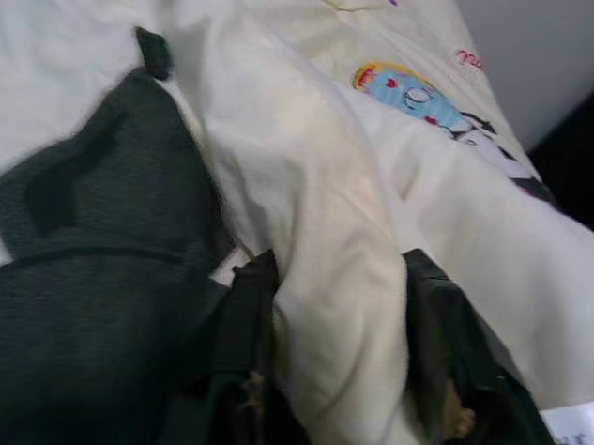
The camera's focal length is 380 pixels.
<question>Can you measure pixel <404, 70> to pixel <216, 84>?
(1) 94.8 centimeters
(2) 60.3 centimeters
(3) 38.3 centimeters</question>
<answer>(3) 38.3 centimeters</answer>
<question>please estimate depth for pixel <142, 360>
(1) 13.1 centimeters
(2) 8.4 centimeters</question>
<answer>(2) 8.4 centimeters</answer>
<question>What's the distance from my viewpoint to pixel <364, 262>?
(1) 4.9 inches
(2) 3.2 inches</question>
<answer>(2) 3.2 inches</answer>
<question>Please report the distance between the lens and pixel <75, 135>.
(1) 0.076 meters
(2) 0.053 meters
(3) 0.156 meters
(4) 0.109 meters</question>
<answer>(4) 0.109 meters</answer>
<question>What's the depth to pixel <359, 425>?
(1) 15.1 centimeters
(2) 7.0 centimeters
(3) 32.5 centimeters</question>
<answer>(2) 7.0 centimeters</answer>
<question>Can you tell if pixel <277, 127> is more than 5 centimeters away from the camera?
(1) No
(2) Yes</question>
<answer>(2) Yes</answer>
